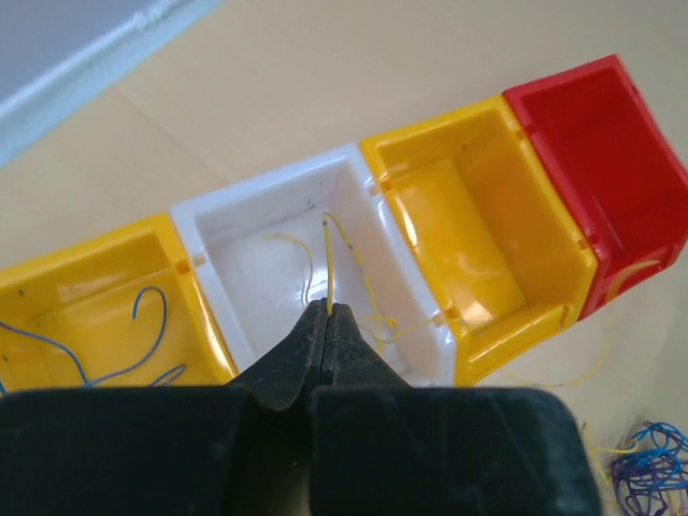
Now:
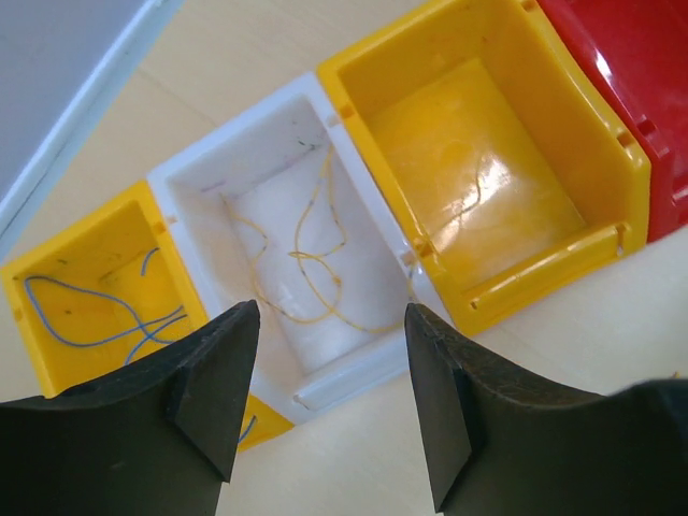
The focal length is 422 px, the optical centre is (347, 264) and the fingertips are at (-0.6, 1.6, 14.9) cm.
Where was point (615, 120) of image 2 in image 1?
[576, 231]
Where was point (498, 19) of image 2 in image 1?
[486, 137]
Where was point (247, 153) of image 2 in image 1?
[268, 203]
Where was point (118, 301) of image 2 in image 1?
[61, 348]
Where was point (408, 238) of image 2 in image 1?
[438, 302]
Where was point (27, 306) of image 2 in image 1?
out of view
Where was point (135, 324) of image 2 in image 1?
[80, 380]
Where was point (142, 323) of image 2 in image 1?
[89, 379]
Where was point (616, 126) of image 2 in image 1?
[576, 235]
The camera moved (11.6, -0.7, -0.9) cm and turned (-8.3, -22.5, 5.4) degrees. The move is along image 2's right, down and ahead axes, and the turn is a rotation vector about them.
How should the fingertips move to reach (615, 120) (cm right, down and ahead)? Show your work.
In image 1: (576, 231)
Lens distortion: small
With the camera's turn undone = (576, 231) rotated by (8.3, 22.5, -5.4) degrees = (872, 100)
Parallax in x = 872 - 615 = 257 px
Pixels from centre = 872 - 347 = 525 px
Depth = (focal length * move right - pixels from centre * move ahead) / parallax = (422 * 11.6 - 525 * (-0.9)) / 257 = (4895.2 - (-472.5)) / 257 = 5367.7 / 257 = 20.9 cm
Right of the camera: about 13.5 cm
Down from the camera: about -7.2 cm
From the fingertips = (right, down, depth) - fingertips = (13.5, -7.2, 20.9) - (-0.6, 1.6, 14.9) = (14.1, -8.8, 6.0) cm
Would closing now pinch that exact spot? no
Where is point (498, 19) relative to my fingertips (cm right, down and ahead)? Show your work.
In image 1: (486, 137)
Lens distortion: small
With the camera's turn undone = (486, 137) rotated by (8.3, 22.5, -5.4) degrees = (708, -4)
Parallax in x = 708 - 498 = 210 px
Pixels from centre = 708 - 347 = 361 px
Depth = (focal length * move right - pixels from centre * move ahead) / parallax = (422 * 11.6 - 361 * (-0.9)) / 210 = (4895.2 - (-324.9)) / 210 = 5220.1 / 210 = 24.9 cm
Right of the camera: about 9.0 cm
Down from the camera: about -14.6 cm
From the fingertips = (right, down, depth) - fingertips = (9.0, -14.6, 24.9) - (-0.6, 1.6, 14.9) = (9.6, -16.2, 10.0) cm
Would closing now pinch that exact spot? no
